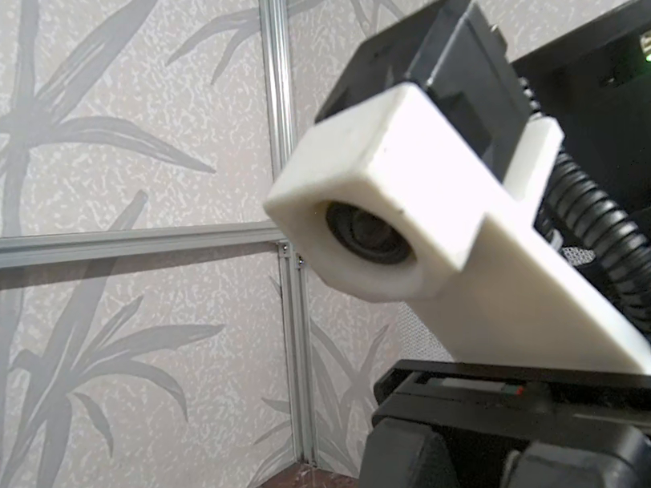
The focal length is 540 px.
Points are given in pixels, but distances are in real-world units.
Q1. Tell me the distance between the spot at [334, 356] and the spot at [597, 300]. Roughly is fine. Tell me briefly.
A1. Roughly 85 centimetres in a straight line.

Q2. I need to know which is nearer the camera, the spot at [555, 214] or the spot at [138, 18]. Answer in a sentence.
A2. The spot at [555, 214] is nearer the lens.

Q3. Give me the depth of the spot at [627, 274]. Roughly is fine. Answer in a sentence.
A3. The spot at [627, 274] sits about 12 centimetres away.

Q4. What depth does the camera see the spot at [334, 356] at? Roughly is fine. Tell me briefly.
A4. Roughly 94 centimetres.

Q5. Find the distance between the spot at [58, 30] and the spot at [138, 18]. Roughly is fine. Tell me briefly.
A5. Looks like 12 centimetres.

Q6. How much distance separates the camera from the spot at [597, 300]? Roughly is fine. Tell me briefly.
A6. Looks like 11 centimetres.

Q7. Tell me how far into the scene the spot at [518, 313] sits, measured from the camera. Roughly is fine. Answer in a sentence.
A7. It's about 12 centimetres away.

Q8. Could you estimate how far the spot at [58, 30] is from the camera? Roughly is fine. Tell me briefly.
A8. Around 67 centimetres.

